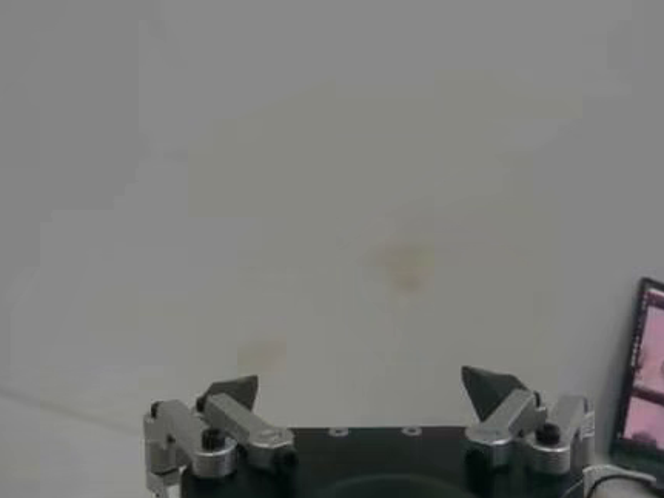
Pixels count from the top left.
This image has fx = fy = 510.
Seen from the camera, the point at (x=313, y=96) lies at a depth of 69.3 cm.
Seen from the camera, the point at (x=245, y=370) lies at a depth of 67.7 cm.
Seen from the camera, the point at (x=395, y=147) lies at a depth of 69.8 cm.
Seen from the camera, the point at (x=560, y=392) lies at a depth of 71.0 cm.
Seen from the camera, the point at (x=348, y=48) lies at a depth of 69.7 cm.
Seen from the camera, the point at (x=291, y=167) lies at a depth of 68.8 cm.
